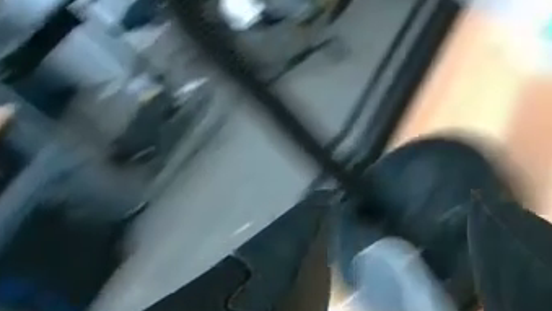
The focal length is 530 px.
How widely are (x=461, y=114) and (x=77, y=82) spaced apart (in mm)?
3548

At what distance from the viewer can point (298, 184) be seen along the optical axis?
209.2 cm

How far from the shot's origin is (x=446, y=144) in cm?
32.8

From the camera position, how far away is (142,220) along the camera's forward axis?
9.293 ft

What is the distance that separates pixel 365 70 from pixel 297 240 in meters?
2.320

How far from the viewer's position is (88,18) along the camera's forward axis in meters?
3.231

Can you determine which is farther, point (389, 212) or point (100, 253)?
point (100, 253)

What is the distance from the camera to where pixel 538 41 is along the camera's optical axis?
0.371m

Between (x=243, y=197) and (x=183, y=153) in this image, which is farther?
(x=183, y=153)

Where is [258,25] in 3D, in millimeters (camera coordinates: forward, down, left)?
(2813, -693, 88)

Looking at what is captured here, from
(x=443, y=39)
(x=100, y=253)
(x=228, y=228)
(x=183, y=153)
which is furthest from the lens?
(x=183, y=153)

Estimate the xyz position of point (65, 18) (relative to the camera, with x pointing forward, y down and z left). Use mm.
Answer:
(3067, -760, 1143)

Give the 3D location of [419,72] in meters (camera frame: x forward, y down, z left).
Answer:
(0.447, -0.073, -0.126)

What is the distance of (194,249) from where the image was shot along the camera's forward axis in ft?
7.534

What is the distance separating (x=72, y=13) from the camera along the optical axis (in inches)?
121.39

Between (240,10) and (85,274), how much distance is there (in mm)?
1454

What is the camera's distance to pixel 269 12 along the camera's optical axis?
2.770 meters

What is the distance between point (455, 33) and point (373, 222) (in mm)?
223

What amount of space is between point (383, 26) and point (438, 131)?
88.19 inches

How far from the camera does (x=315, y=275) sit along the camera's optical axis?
0.074 metres

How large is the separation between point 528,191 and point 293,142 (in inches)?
5.67

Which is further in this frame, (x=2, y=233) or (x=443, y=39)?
(x=2, y=233)

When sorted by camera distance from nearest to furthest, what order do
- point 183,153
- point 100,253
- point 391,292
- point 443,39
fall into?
point 391,292 → point 443,39 → point 100,253 → point 183,153
